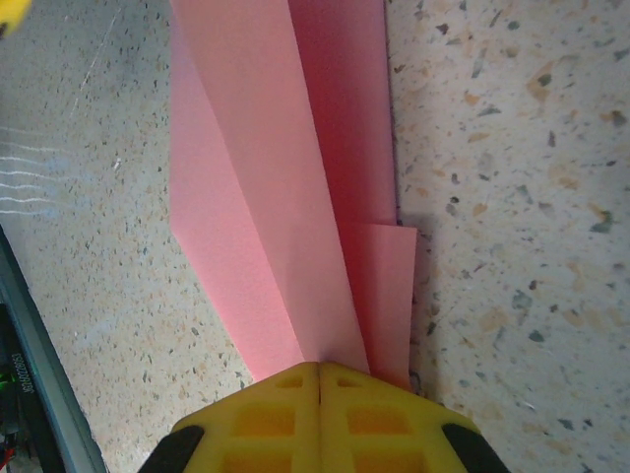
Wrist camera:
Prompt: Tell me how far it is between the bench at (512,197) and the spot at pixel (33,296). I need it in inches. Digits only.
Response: 12.8

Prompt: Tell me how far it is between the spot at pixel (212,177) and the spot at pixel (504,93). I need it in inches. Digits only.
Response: 3.5

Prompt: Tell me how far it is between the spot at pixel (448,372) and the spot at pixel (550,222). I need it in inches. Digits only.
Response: 1.4

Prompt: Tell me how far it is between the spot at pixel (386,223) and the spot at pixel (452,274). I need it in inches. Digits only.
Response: 0.7

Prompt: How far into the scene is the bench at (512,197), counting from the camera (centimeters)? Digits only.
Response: 6.9

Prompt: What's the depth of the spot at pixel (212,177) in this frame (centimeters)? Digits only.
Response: 12.7

